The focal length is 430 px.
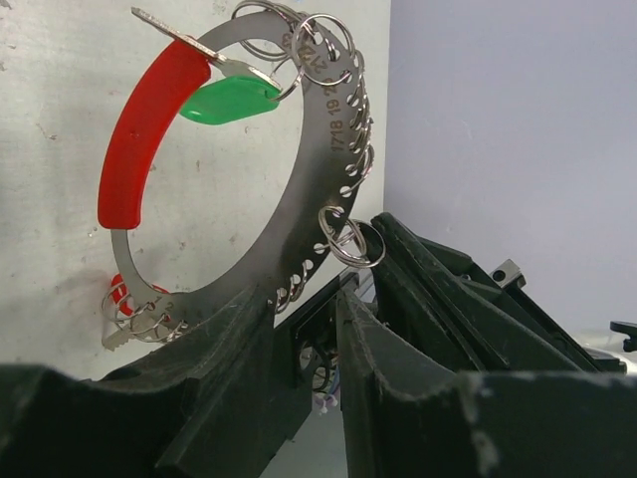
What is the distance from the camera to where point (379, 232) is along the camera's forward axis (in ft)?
0.549

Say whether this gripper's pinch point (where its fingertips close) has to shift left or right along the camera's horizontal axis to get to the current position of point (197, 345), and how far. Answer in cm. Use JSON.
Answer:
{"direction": "left", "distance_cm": 2.0}

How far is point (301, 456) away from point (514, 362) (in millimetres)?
349

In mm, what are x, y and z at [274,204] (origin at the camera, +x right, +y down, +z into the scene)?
(-38, -29, 371)

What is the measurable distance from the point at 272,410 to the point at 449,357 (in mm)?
282

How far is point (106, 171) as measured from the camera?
164 millimetres

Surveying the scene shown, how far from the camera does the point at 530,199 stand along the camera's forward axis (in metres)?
0.666

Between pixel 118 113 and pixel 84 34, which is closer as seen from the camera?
pixel 84 34

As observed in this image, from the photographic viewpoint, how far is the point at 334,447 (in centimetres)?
48.1

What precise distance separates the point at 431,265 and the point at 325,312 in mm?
334

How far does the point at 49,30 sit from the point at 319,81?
0.390ft

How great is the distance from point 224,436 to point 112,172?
0.400ft

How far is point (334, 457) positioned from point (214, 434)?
0.449 m

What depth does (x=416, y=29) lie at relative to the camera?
2.212 ft

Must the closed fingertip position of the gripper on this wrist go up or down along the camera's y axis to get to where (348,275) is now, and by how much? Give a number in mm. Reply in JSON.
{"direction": "down", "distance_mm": 28}

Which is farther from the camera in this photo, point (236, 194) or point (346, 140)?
point (236, 194)

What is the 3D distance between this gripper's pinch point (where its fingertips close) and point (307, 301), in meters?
0.317

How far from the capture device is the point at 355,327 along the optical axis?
0.101m

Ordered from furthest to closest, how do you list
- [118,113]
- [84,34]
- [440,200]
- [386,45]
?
[440,200] > [386,45] > [118,113] > [84,34]

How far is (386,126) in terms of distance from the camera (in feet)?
2.379

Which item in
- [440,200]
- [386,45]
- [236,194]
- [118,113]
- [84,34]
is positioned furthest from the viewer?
[440,200]

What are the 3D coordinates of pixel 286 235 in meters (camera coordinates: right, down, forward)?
(-0.012, -0.001, 0.168)

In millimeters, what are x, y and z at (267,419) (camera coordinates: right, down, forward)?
(-47, 167, 395)

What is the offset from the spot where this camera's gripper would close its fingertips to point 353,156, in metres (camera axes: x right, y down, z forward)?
(0.019, -0.048, 0.007)

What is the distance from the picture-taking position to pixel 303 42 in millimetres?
147

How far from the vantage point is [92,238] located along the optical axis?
20.7 centimetres

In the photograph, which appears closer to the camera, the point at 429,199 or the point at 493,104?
the point at 493,104
